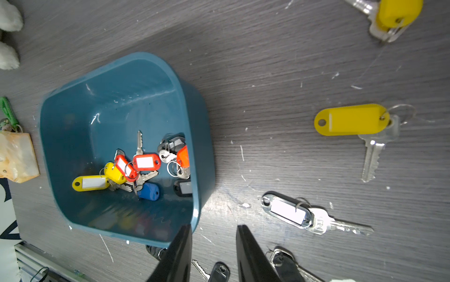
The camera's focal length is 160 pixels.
- To bring the yellow tag at (363, 119) into the middle of the view after focusing on the red-tag key at (147, 162), should I tell the operator to pan left or right?
A. left B. right
- B
- Scanning the image column by column from right to left, which do you reach first, the yellow tag at (363, 119) or the red-tag key at (147, 162)?
A. the yellow tag B. the red-tag key
- A
- Using screen coordinates where y increases downward, is the dy needed to move a cursor from the yellow tag at (363, 119) to the red-tag key at (147, 162) positive or negative?
A. positive B. negative
- A
- Lowering the maximum range of a depth filter until one of the yellow tag at (363, 119) or the red-tag key at (147, 162) is dropped, which goes first?
A. the red-tag key B. the yellow tag
- A
